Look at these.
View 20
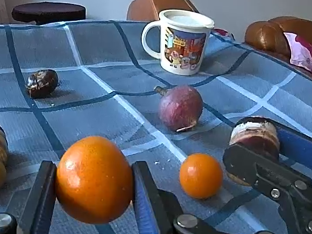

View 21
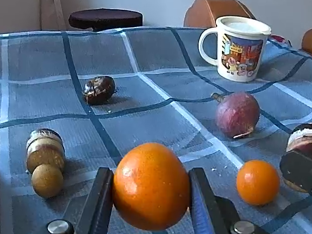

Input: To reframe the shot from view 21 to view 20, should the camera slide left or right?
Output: right
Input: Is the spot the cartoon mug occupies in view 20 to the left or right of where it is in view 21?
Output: left
